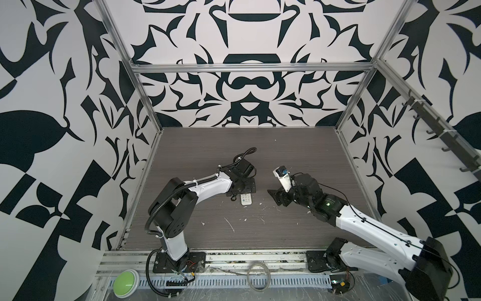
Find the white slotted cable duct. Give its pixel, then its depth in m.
(200, 283), 0.713 m
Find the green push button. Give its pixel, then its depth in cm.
(127, 281), 70.9 cm
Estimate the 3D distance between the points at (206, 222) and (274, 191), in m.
0.359
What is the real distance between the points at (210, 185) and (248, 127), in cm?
74.7
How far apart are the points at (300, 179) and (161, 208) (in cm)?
41.6
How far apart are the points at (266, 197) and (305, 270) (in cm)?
32.8
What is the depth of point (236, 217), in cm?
87.3
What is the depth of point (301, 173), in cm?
63.7
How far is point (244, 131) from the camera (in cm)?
122.5
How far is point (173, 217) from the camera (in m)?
0.467
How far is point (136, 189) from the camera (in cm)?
101.4
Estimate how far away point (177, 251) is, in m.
0.615
